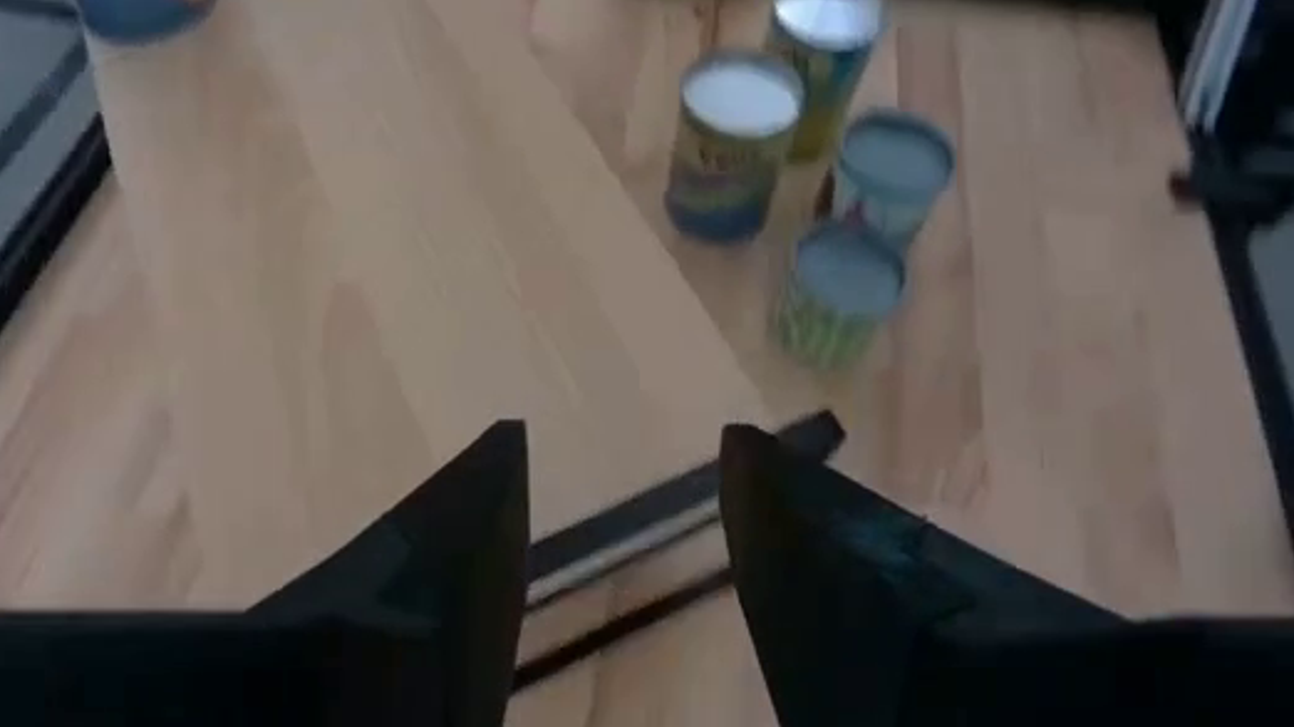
Question: What camera-frame translation would place the silver-topped can seen at (888, 182) exactly where the green-dotted can seen at (844, 281) is (left/right, up/down, forward/back)?
Answer: left by 2.3 cm / down by 5.3 cm / forward by 0.2 cm

Question: Looking at the gripper camera image, is the green-dotted can seen at (844, 281) wider than 6.6 cm?
Answer: no

Question: Would you say the silver-topped can seen at (888, 182) is narrower than 10 cm?
Answer: yes

